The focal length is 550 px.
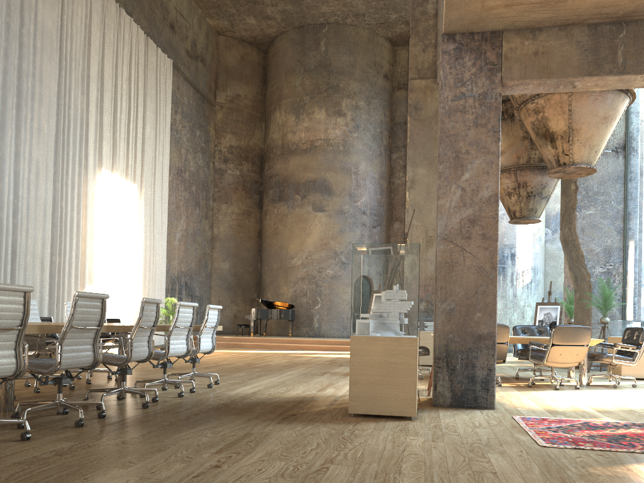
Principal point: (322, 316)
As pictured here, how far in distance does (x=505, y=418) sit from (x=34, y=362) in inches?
159

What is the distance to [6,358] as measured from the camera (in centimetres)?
359

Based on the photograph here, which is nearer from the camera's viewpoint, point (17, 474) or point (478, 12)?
point (17, 474)

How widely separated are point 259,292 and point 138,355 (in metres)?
16.7

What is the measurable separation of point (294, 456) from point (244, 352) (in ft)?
38.3

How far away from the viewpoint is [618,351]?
336 inches

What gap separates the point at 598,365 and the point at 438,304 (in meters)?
6.61

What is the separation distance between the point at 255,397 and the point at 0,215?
711 cm

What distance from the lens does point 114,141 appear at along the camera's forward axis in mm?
13767

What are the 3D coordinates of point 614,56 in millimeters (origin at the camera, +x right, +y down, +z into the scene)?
(2862, -2547, 5415)

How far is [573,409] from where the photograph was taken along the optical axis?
5702 mm

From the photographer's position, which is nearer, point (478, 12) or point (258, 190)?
point (478, 12)

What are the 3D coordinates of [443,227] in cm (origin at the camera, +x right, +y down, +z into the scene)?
(125, -92, 569)

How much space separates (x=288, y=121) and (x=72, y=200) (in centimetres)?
1012

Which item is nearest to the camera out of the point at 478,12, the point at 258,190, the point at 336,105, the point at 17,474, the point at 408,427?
the point at 17,474

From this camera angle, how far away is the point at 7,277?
10.4 m

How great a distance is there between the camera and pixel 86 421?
438 centimetres

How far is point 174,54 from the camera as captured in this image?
56.6 ft

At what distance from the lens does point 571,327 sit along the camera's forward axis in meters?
7.42

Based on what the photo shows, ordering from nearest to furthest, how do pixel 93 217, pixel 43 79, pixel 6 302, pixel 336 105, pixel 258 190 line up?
pixel 6 302 → pixel 43 79 → pixel 93 217 → pixel 336 105 → pixel 258 190

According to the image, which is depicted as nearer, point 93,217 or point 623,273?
point 623,273

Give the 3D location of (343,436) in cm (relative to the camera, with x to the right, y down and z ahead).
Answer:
(16, 88, 406)

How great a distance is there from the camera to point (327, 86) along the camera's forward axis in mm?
19693
